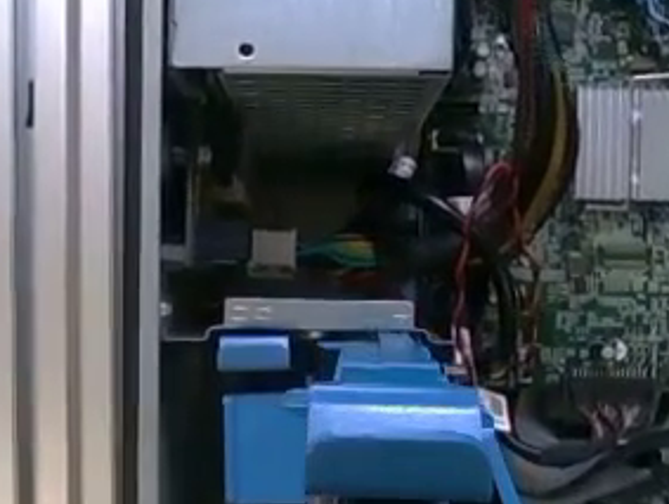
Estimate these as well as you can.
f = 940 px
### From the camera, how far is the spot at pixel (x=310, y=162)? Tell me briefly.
From where the picture was taken, the spot at pixel (x=310, y=162) is about 13.2 in away.

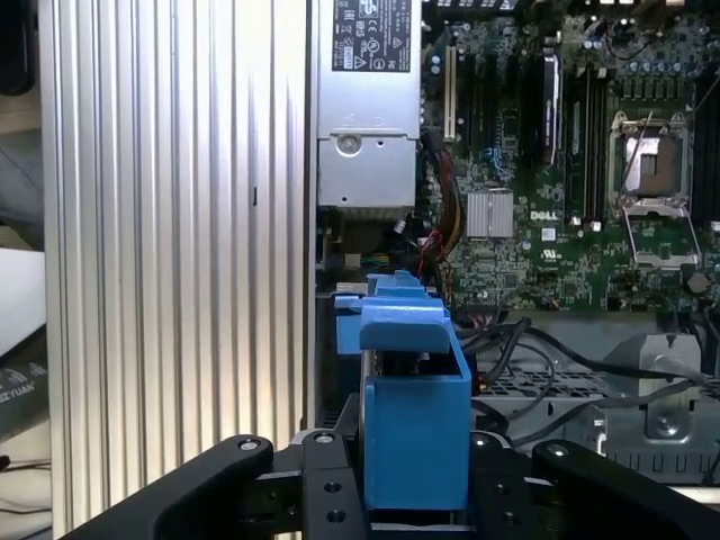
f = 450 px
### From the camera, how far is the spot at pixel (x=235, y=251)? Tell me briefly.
From where the picture was taken, the spot at pixel (x=235, y=251) is about 17.9 in away.

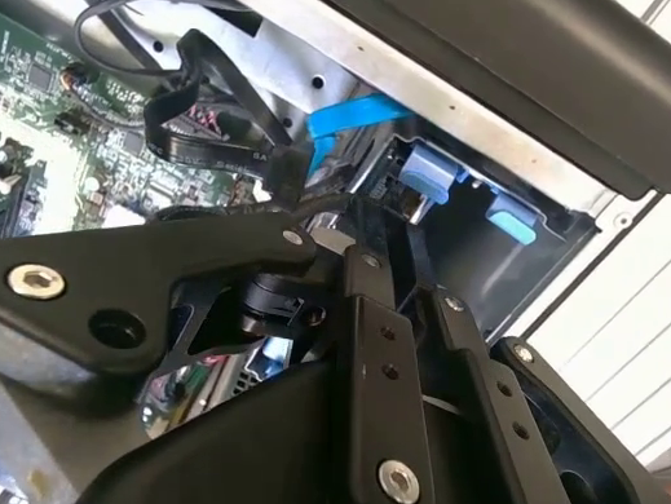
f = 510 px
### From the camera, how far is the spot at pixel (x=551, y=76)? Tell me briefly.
From where the picture was taken, the spot at pixel (x=551, y=76) is about 5.0 in away.

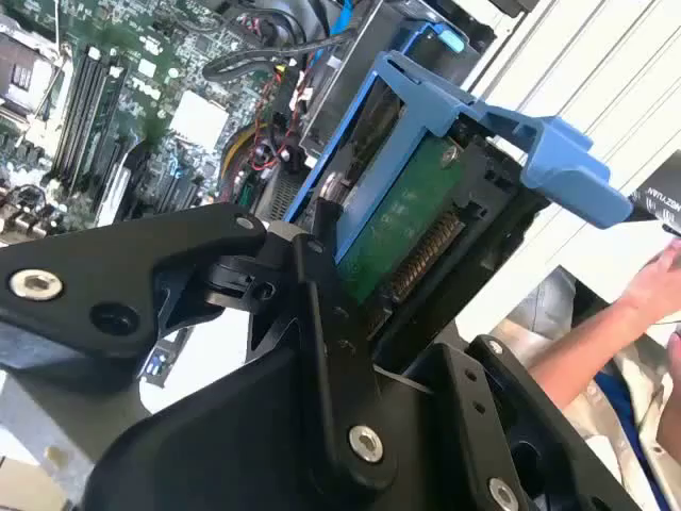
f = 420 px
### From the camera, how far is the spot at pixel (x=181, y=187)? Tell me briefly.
From where the picture was taken, the spot at pixel (x=181, y=187) is about 17.5 in away.

